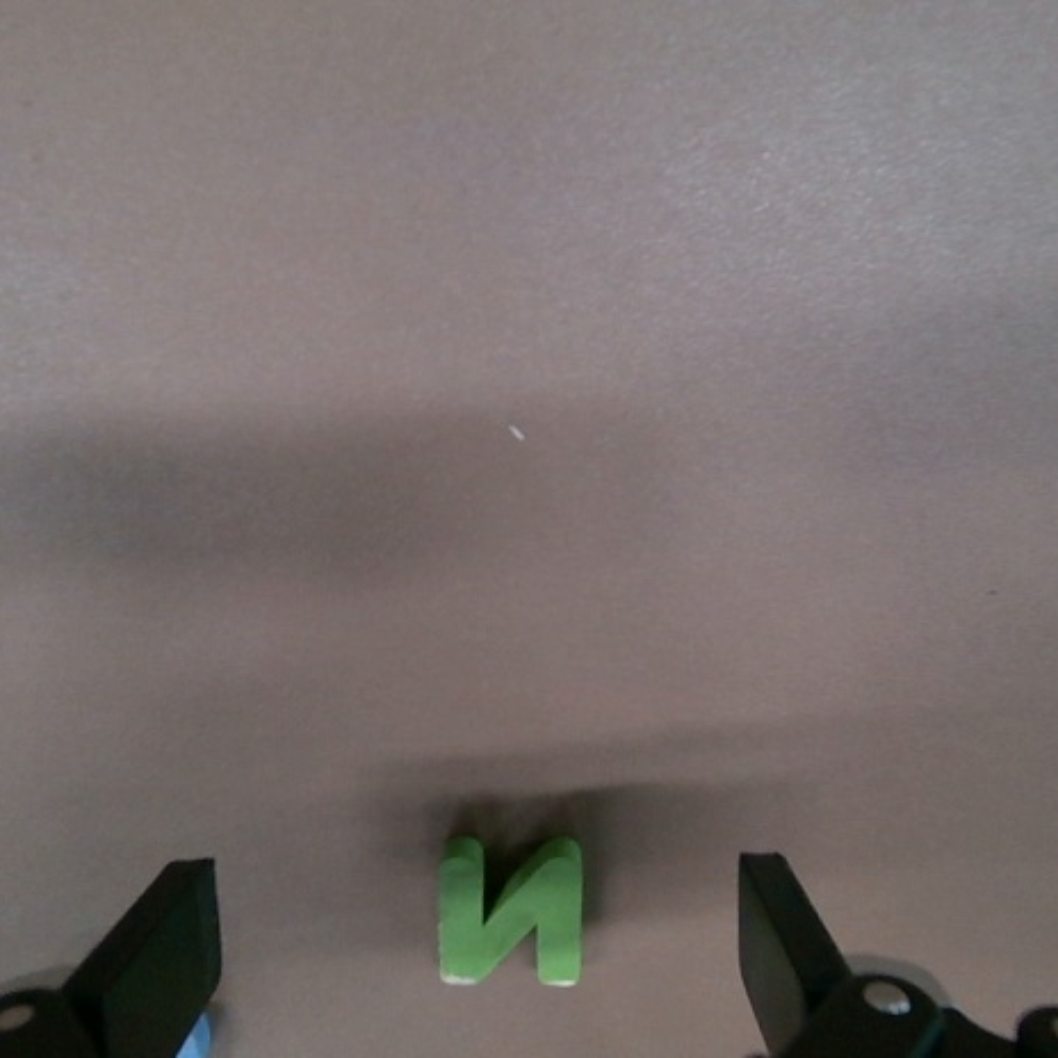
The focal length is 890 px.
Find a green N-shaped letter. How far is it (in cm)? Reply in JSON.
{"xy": [539, 901], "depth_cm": 17.6}
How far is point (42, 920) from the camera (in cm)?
18.8
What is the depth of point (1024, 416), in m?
0.166
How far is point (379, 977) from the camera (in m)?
0.192
